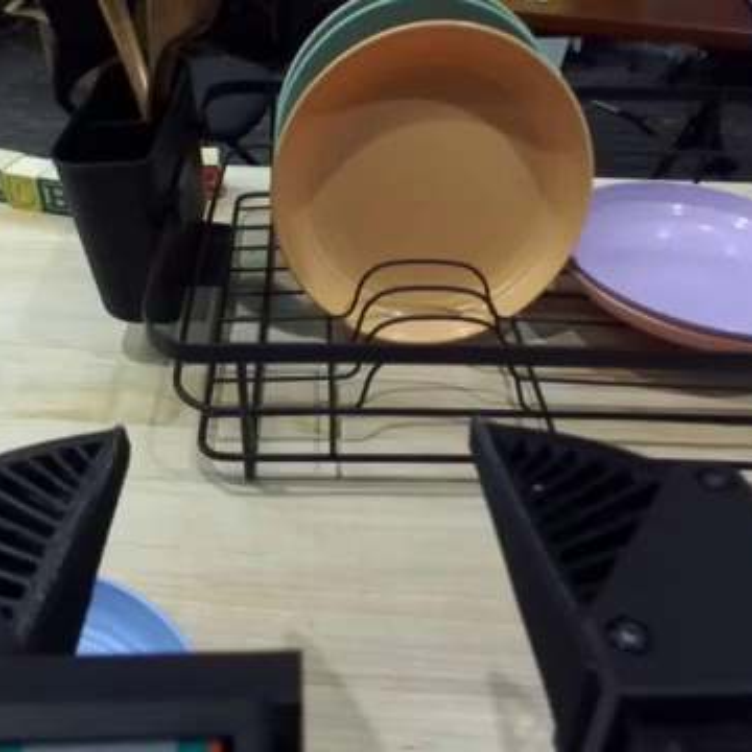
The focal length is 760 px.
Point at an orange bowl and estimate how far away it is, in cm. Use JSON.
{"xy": [431, 174], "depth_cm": 43.3}
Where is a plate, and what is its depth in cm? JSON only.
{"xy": [719, 262], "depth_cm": 48.4}
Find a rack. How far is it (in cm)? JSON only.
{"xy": [644, 397], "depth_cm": 42.7}
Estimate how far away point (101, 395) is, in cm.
42.8
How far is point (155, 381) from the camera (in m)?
0.438
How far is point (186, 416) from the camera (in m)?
0.416
